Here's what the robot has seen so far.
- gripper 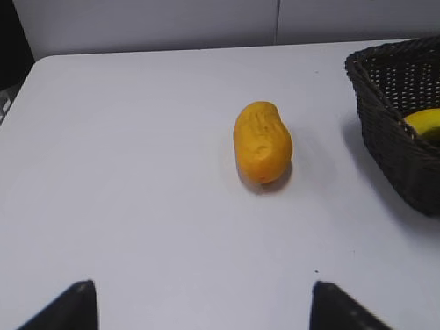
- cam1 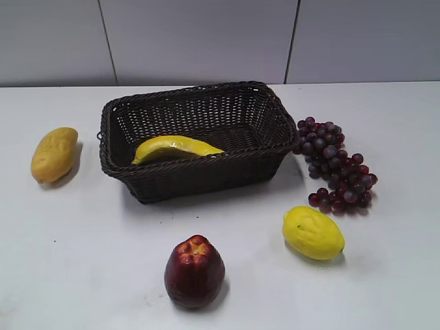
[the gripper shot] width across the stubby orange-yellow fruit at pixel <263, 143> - 63 mm
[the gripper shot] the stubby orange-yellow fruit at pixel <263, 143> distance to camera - 450 mm
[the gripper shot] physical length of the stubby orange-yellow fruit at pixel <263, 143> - 102 mm
